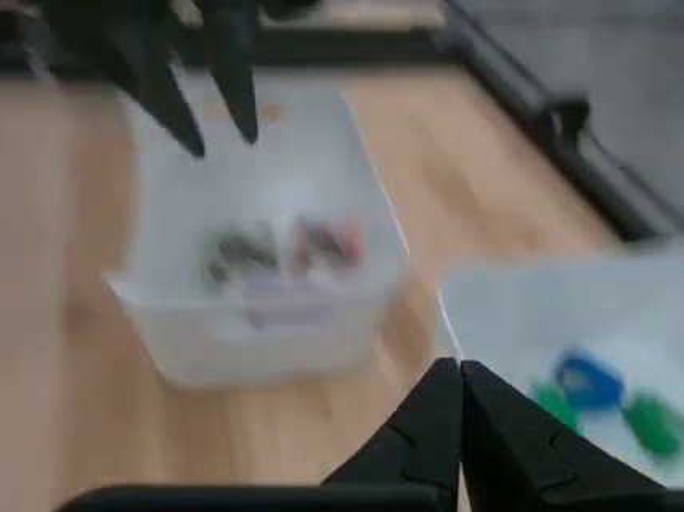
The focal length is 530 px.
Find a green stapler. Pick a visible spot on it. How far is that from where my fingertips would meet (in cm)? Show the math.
Where the fingertips would meet: pixel (462, 383), depth ≈ 10.9 cm
Green stapler: pixel (647, 424), depth ≈ 29.5 cm
Forward = object depth - fingertip depth = 29.5 - 10.9 = 18.6 cm
Right of the fingertips ≈ 12.3 cm
Down from the fingertips ≈ 5.5 cm
Distance = √(forward² + right² + down²) = √(18.6² + 12.3² + 5.5²) = 23.0 cm
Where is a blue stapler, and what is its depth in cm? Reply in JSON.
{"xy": [586, 381], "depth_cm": 30.8}
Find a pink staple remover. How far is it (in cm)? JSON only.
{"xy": [325, 243], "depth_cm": 36.6}
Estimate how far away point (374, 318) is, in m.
0.276
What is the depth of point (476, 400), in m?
0.085
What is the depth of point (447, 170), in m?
0.461
